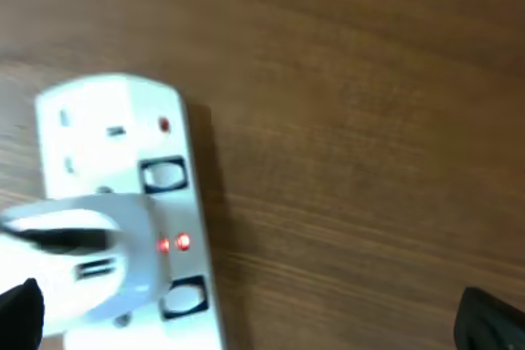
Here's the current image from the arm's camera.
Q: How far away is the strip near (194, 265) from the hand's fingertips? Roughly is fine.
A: 100 mm
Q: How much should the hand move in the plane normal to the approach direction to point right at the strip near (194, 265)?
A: 25 mm left; 54 mm down
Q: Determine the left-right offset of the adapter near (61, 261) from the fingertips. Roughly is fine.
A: 68 mm left
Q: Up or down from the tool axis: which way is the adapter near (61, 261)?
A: down
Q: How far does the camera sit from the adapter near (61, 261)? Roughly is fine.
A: 155 mm
